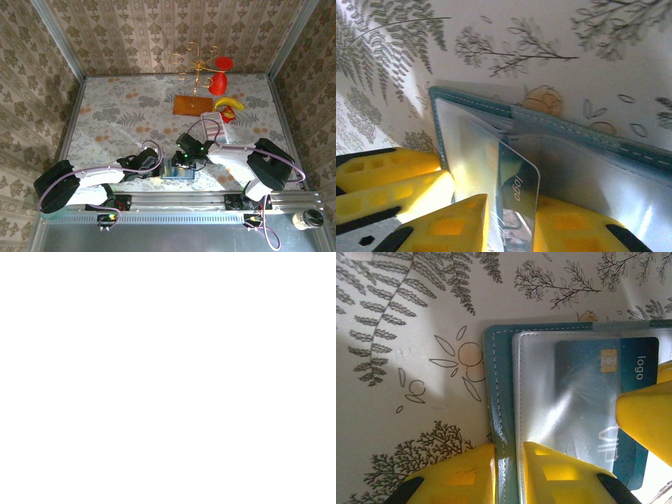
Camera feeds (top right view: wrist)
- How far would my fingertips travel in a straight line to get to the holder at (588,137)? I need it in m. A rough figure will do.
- The separation between the fingertips and the holder at (588,137) measures 0.05 metres.
